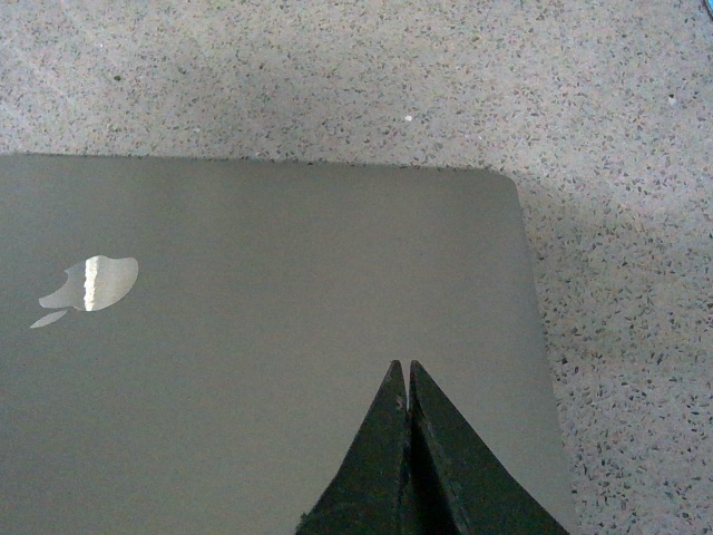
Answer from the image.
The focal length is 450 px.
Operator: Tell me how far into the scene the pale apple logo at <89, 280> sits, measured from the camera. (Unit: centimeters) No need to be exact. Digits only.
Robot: 23
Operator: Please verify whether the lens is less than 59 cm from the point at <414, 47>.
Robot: yes
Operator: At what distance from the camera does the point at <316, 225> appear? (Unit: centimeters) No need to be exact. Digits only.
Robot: 22
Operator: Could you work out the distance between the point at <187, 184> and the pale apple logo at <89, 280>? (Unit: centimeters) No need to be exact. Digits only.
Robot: 7
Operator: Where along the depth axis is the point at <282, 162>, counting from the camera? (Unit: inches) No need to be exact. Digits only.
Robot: 10
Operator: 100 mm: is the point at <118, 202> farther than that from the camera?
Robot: yes
